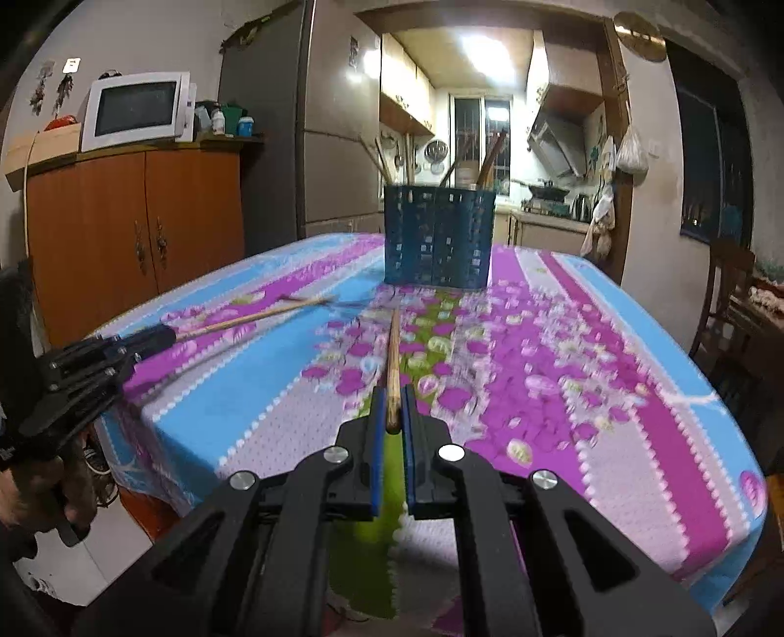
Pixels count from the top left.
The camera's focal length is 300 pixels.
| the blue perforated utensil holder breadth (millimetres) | 140 |
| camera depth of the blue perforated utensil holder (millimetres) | 366 |
